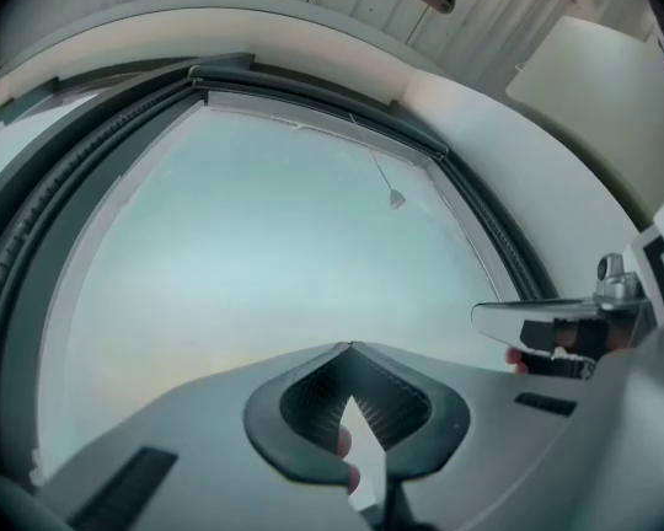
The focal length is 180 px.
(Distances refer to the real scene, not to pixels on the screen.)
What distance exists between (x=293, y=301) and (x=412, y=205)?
0.36 meters

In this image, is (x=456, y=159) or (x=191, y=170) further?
(x=456, y=159)

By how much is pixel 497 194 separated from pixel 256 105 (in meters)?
0.74

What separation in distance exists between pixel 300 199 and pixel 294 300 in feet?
0.56

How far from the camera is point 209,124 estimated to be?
0.33 m

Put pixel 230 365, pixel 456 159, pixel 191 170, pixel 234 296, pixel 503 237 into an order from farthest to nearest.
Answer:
1. pixel 456 159
2. pixel 503 237
3. pixel 191 170
4. pixel 234 296
5. pixel 230 365

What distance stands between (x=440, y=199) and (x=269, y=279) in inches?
21.61

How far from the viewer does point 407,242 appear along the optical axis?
32.2 cm

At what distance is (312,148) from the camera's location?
0.40 meters

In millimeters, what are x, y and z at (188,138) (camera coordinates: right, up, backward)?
(-300, 254, -284)

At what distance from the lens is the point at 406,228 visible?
34.6cm

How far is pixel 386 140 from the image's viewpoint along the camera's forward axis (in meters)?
0.50

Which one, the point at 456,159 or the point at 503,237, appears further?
the point at 456,159

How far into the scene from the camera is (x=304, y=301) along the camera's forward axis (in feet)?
0.67

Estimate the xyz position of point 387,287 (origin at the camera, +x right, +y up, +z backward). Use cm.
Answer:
(7.8, -3.1, -25.2)

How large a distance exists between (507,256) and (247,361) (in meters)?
0.53

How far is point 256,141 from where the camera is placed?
0.34 m

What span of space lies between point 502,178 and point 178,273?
752mm

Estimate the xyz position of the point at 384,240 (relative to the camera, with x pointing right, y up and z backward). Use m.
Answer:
(0.088, 0.043, -0.303)

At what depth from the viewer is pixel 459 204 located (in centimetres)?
46.1

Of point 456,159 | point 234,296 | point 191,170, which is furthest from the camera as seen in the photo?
point 456,159

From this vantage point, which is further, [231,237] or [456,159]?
[456,159]

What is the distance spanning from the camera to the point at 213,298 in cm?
17.4
